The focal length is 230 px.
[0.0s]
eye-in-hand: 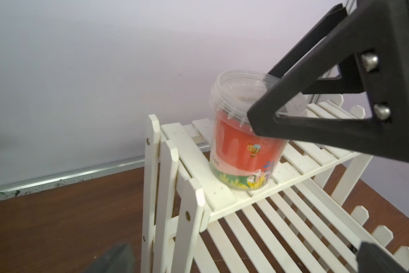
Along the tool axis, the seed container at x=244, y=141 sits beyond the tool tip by 2.6 in.
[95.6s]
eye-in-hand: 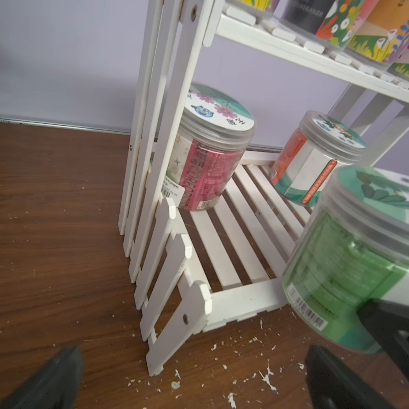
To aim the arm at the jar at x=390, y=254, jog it 4.0 in to the right and 0.9 in up.
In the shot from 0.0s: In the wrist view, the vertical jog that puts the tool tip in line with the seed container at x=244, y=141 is 0.3 in up.
